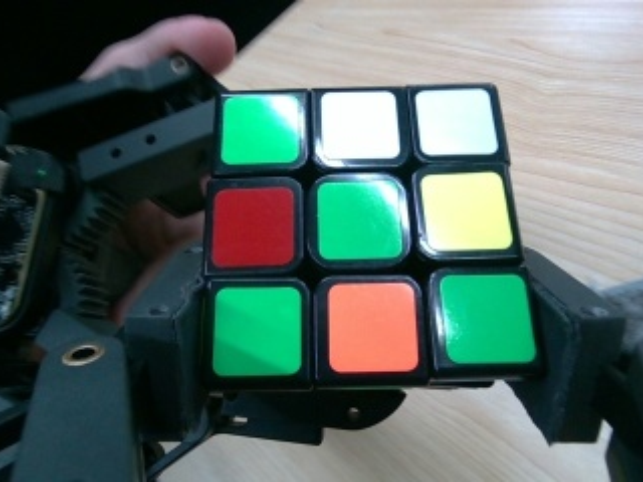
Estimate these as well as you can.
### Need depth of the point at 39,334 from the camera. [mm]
About 110 millimetres.

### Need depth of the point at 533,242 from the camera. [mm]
About 214 millimetres.

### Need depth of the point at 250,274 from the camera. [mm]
About 81 millimetres.

